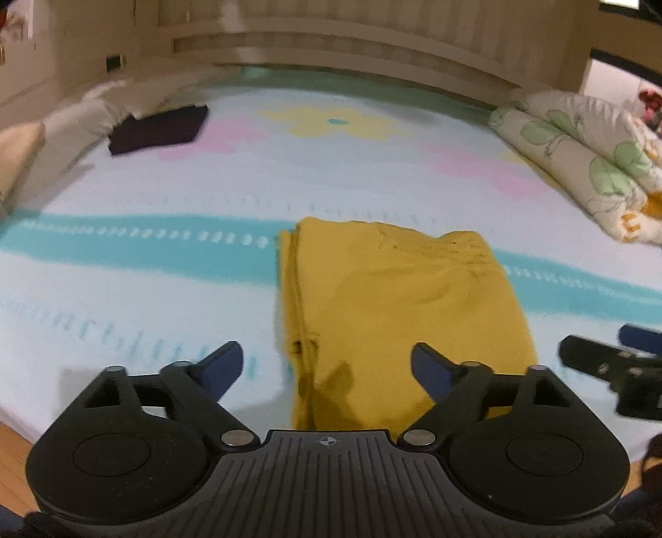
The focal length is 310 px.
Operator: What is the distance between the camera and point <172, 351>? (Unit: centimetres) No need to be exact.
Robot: The range from the camera to point <172, 351> is 21cm.
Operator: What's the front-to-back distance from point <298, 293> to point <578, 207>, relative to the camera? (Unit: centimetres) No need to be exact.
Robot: The difference in camera distance, point <578, 207> minus point <298, 293>, is 29cm.
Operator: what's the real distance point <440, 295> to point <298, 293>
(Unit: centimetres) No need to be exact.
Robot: From point <440, 295> to point <298, 293> it is 12cm.
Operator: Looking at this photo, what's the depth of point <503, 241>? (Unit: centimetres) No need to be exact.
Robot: Point <503, 241> is at a depth of 37cm.
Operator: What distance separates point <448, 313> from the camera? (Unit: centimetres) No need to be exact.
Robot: The estimated depth of point <448, 313> from the camera is 24cm.
